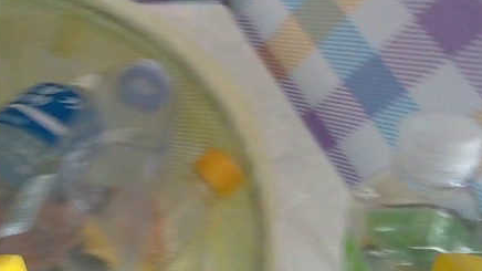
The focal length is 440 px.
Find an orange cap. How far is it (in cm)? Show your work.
Position in the image: (218, 170)
Edge pixels: (202, 154), (236, 188)
Span in the image = sqrt((236 - 202)^2 + (188 - 154)^2) = 48 px
True span ≈ 3.0 cm
Depth = focal length * true span / span in the image = 440 * 3.0 / 48 = 27.5 cm
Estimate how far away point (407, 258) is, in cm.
18.2
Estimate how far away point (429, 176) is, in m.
0.18
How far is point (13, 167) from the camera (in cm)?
23.1
